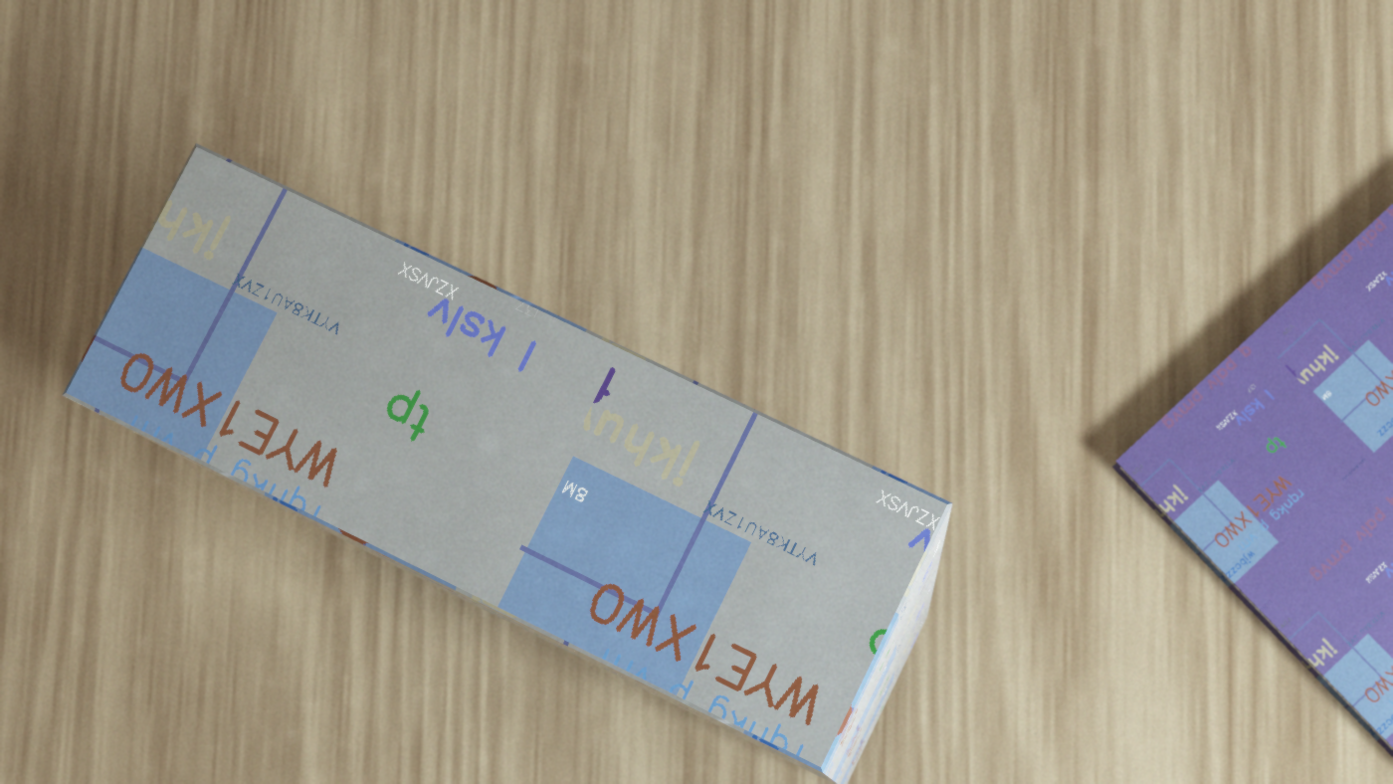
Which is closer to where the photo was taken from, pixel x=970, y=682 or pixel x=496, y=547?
Pixel x=496, y=547.
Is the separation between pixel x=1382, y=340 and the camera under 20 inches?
No.
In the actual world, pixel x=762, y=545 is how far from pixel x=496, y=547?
2.2 inches.
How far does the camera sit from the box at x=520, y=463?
20.7 inches.
